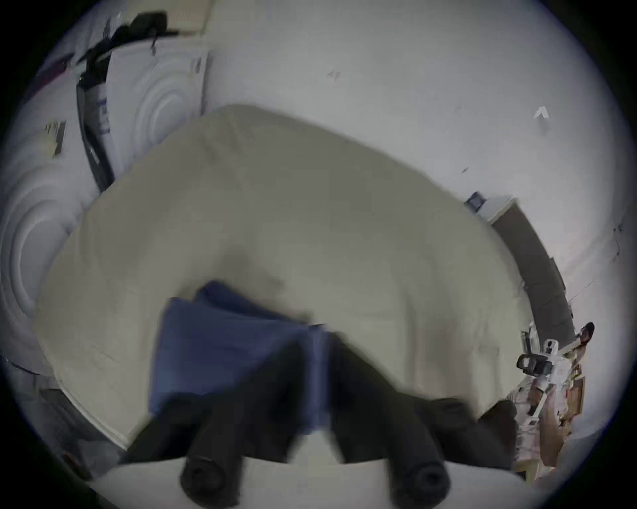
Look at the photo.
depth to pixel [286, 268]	29 centimetres
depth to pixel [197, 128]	44 centimetres
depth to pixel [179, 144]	37 centimetres
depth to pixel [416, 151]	88 centimetres
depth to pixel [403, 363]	26 centimetres
